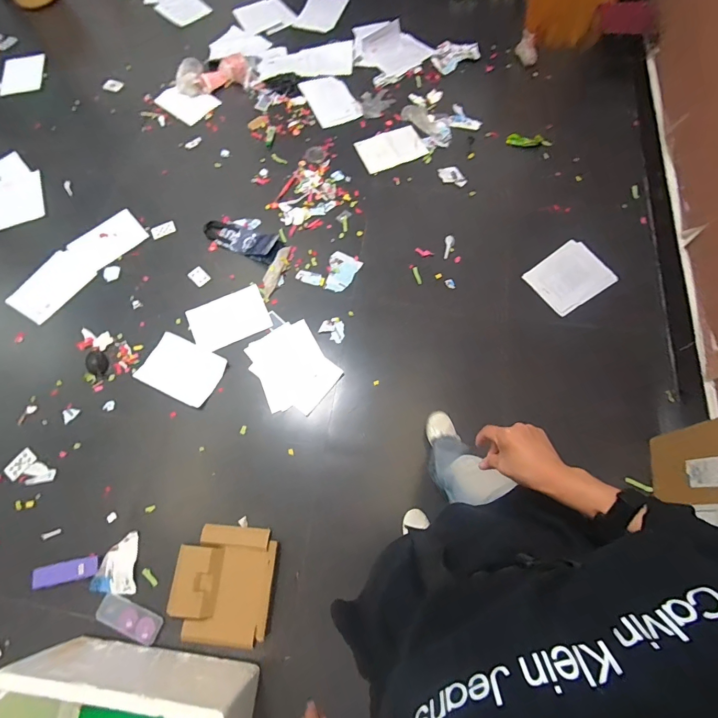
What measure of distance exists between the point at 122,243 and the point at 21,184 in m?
0.58

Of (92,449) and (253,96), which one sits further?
(253,96)

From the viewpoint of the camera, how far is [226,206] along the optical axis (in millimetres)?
1625

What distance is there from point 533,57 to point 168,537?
2.32 m

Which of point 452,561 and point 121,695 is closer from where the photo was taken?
point 452,561

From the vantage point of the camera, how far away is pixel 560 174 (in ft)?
5.08

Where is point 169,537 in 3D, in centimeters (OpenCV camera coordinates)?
(-57.2, 54.0, 119.9)

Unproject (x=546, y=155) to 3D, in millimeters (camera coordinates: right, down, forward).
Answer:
(756, -819, 1599)

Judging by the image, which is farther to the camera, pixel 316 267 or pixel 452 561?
pixel 316 267

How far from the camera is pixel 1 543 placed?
1213 mm

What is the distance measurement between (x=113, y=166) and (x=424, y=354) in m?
1.57

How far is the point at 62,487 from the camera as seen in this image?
4.146 ft

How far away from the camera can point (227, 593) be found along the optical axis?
3.732 feet

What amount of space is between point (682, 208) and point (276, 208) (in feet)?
4.79

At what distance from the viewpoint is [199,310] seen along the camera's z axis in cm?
147.3

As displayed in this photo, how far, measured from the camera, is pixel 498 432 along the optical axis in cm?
50.2

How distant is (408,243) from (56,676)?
159.5 centimetres

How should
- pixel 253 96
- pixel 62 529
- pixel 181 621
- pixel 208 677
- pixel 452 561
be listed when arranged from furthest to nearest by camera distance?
pixel 253 96
pixel 62 529
pixel 181 621
pixel 208 677
pixel 452 561

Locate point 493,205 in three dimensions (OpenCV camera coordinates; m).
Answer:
(0.532, -0.607, 1.573)

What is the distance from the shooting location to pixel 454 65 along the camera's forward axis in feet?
5.95

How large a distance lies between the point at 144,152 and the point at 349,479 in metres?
1.65

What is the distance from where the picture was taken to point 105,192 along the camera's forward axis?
1677mm

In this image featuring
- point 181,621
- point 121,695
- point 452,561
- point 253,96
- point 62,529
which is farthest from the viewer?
point 253,96
